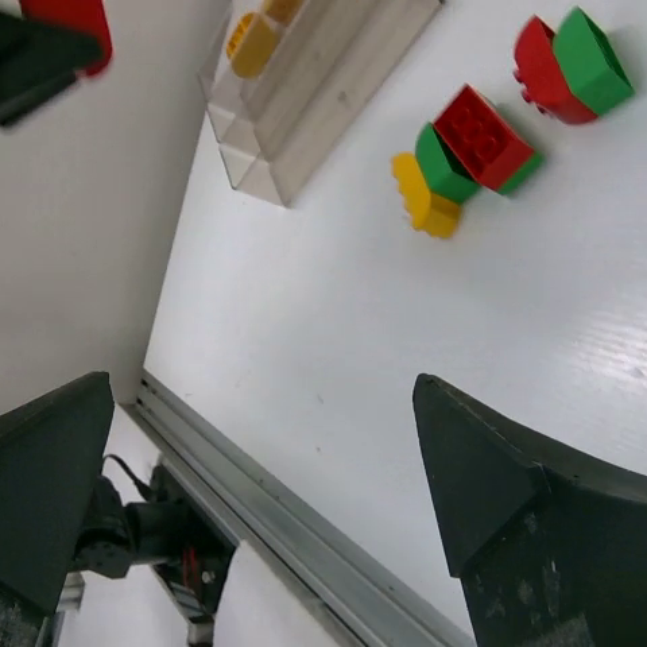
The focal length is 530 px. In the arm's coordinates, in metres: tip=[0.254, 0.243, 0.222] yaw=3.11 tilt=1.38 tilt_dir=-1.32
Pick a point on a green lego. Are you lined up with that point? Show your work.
Green lego: at (588, 61)
Spot straight below the gripper: (609, 442)
Gap right in the picture ≈ 0.044 m (measured parallel to the ground, though from here the point appears left of the landing spot)
Gap up in the picture ≈ 0.185 m
Picture right, in the arm's axes = (cos(yaw), sin(yaw)) = (cos(3.11), sin(3.11)) = (-1.000, 0.032)
Picture up, in the arm's axes = (-sin(yaw), cos(yaw)) = (-0.032, -1.000)
Move = gap right × picture right + gap up × picture up = 0.044 × (-1.000, 0.032) + 0.185 × (-0.032, -1.000) = (-0.050, -0.184) m
New position = tip + move = (0.254, 0.243) + (-0.050, -0.184) = (0.204, 0.059) m
Distance to move = √((-0.050)² + (-0.184)²) = 0.191 m
Lined up (within 0.02 m)? 0.191 ≥ 0.02, so no
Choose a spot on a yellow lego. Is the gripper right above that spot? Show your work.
Yellow lego: at (436, 216)
Spot straight below the gripper: (609, 442)
Gap right in the picture ≈ -0.066 m
Gap up in the picture ≈ 0.150 m
Picture right, in the arm's axes = (cos(yaw), sin(yaw)) = (cos(3.11), sin(3.11)) = (-1.000, 0.032)
Picture up, in the arm's axes = (-sin(yaw), cos(yaw)) = (-0.032, -1.000)
Move = gap right × picture right + gap up × picture up = -0.066 × (-1.000, 0.032) + 0.150 × (-0.032, -1.000) = (0.061, -0.152) m
New position = tip + move = (0.254, 0.243) + (0.061, -0.152) = (0.315, 0.091) m
Distance to move = √(0.061² + (-0.152)²) = 0.164 m
Lined up (within 0.02 m)? 0.164 ≥ 0.02, so no
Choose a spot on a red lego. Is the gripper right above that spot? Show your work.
Red lego: at (541, 73)
Spot straight below the gripper: (609, 442)
Gap right in the picture ≈ 0.021 m (measured parallel to the ground, though from here the point appears left of the landing spot)
Gap up in the picture ≈ 0.196 m
Picture right, in the arm's axes = (cos(yaw), sin(yaw)) = (cos(3.11), sin(3.11)) = (-1.000, 0.032)
Picture up, in the arm's axes = (-sin(yaw), cos(yaw)) = (-0.032, -1.000)
Move = gap right × picture right + gap up × picture up = 0.021 × (-1.000, 0.032) + 0.196 × (-0.032, -1.000) = (-0.027, -0.195) m
New position = tip + move = (0.254, 0.243) + (-0.027, -0.195) = (0.227, 0.048) m
Distance to move = √((-0.027)² + (-0.195)²) = 0.197 m
Lined up (within 0.02 m)? 0.197 ≥ 0.02, so no
